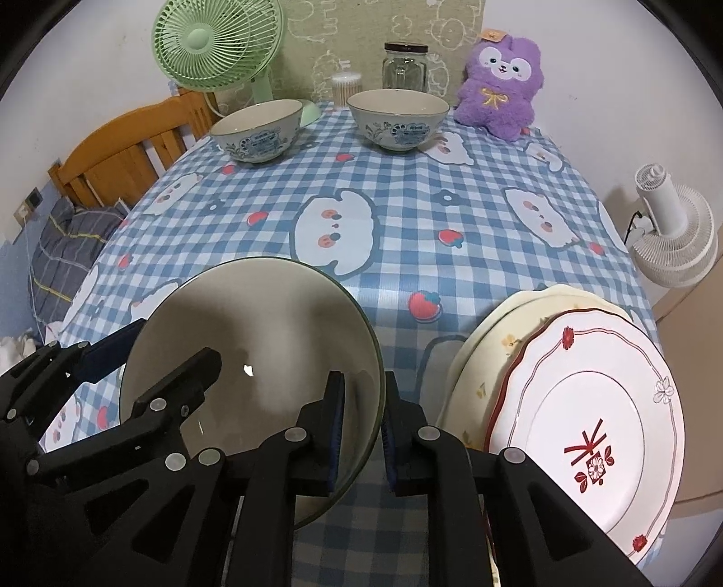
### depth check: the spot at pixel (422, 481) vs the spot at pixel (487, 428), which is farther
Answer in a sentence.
Checking the spot at pixel (422, 481) against the spot at pixel (487, 428), the farther from the camera turns out to be the spot at pixel (487, 428).

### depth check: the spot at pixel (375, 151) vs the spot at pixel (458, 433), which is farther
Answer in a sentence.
Checking the spot at pixel (375, 151) against the spot at pixel (458, 433), the farther from the camera turns out to be the spot at pixel (375, 151).

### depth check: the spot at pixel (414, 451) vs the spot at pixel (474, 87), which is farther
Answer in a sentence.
Checking the spot at pixel (414, 451) against the spot at pixel (474, 87), the farther from the camera turns out to be the spot at pixel (474, 87).

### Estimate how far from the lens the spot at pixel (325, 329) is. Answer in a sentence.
The z-distance from the camera to the spot at pixel (325, 329) is 0.130m.

